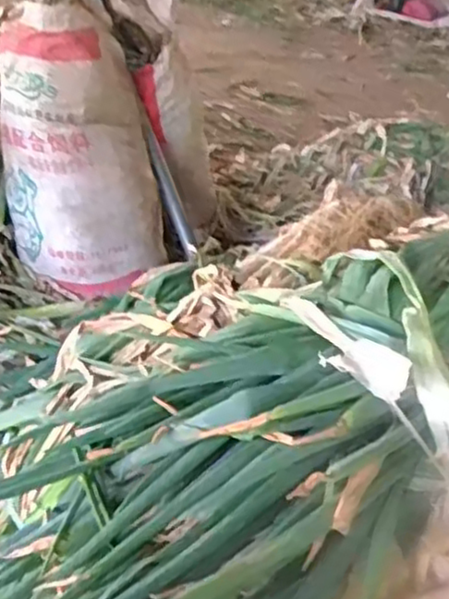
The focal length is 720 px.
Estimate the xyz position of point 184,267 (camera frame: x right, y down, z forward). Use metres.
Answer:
(-0.076, -0.060, 1.349)

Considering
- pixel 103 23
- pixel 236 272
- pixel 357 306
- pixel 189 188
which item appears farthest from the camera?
pixel 189 188

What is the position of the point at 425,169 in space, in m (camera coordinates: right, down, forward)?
(0.610, -0.395, 2.227)

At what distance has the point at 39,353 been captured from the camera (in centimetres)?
156.3

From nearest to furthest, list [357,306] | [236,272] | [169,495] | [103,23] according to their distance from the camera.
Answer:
[169,495], [357,306], [236,272], [103,23]

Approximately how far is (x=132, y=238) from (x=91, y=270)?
129mm

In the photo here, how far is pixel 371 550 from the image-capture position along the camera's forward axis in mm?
641

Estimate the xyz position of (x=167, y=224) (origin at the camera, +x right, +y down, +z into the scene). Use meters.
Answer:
(-0.156, -0.206, 1.957)

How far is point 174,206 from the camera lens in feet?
6.486

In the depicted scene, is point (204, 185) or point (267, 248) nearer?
point (267, 248)

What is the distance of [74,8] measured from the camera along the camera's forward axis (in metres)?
1.512

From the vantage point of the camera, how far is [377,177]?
2.204m

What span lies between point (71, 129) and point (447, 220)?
924 millimetres

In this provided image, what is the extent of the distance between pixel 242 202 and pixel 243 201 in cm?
1.3

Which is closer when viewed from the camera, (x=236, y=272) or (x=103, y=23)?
(x=236, y=272)

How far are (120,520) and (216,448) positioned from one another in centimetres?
11.5

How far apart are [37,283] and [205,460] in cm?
115.4

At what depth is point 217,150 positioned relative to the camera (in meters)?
2.884

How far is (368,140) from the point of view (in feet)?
7.513

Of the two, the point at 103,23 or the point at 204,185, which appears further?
the point at 204,185

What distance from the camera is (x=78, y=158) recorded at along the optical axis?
64.84 inches

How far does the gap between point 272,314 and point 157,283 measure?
543 mm

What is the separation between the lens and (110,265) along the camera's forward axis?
68.81 inches
